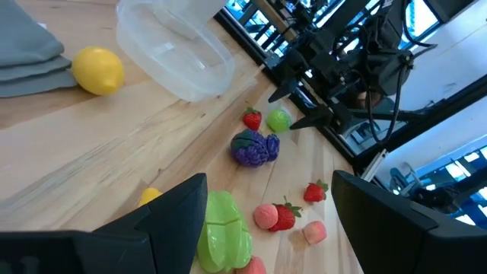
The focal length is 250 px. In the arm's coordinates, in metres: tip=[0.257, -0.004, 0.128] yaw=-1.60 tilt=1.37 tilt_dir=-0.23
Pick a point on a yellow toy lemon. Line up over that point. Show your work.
Yellow toy lemon: pixel (99, 73)
Spot straight below the gripper: below the picture
Offset right in the picture: about -0.102 m
Offset up in the picture: about 0.138 m
Picture right, in the arm's axes = (cos(yaw), sin(yaw)) = (cos(-1.60), sin(-1.60)) = (-0.029, -1.000)
Picture up, in the arm's axes = (-sin(yaw), cos(yaw)) = (1.000, -0.029)
Move = offset right * picture right + offset up * picture up = -0.102 * (-0.029, -1.000) + 0.138 * (1.000, -0.029) = (0.141, 0.098) m
New position = tip + move = (0.257, -0.004) + (0.141, 0.098) = (0.398, 0.094) m
Length of the move = sqrt(0.141^2 + 0.098^2) = 0.172 m
Lined up before moving (within 0.02 m)? 0.172 >= 0.02, so no
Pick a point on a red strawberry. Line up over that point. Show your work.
Red strawberry: pixel (288, 211)
Spot straight below the gripper: below the picture
Offset right in the picture: about 0.155 m
Offset up in the picture: about 0.123 m
Picture right, in the arm's axes = (cos(yaw), sin(yaw)) = (cos(-1.60), sin(-1.60)) = (-0.029, -1.000)
Picture up, in the arm's axes = (-sin(yaw), cos(yaw)) = (1.000, -0.029)
Move = offset right * picture right + offset up * picture up = 0.155 * (-0.029, -1.000) + 0.123 * (1.000, -0.029) = (0.119, -0.159) m
New position = tip + move = (0.257, -0.004) + (0.119, -0.159) = (0.376, -0.163) m
Length of the move = sqrt(0.119^2 + (-0.159)^2) = 0.199 m
Lined up before moving (within 0.02 m)? 0.199 >= 0.02, so no
